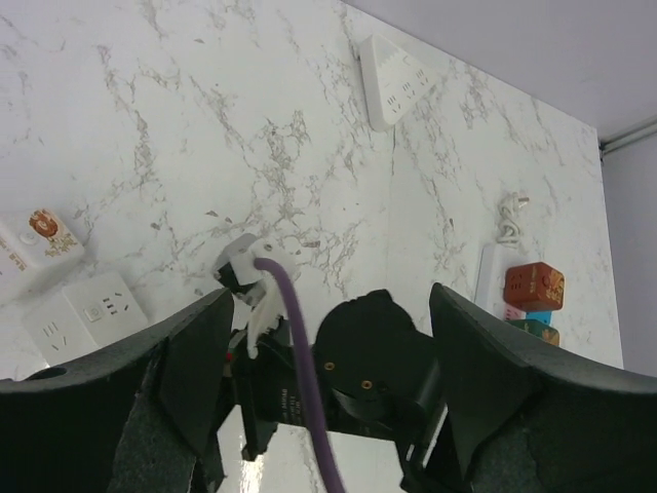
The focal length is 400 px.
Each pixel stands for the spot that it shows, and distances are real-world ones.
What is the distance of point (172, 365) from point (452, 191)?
59.9 cm

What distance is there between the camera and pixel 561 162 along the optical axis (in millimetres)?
786

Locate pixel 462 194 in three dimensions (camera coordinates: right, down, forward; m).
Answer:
(0.206, -0.086, 0.647)

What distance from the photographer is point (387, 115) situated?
572mm

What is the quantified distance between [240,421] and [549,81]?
0.785m

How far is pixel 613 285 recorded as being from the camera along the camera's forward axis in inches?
30.35

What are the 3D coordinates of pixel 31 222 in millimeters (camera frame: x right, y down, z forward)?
(-254, -22, 333)

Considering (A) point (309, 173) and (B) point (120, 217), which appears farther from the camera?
(A) point (309, 173)

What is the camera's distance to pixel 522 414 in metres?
0.078

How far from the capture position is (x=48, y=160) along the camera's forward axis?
1.326 feet

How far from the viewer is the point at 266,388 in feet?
0.901

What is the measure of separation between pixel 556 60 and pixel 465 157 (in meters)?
0.256

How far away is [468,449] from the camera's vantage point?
109mm

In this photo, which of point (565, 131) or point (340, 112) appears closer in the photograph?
point (340, 112)

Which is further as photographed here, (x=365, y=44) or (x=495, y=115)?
(x=495, y=115)

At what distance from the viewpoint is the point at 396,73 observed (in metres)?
0.588

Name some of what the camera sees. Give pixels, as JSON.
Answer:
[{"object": "purple cable", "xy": [299, 350]}]

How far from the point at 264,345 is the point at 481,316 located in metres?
0.190
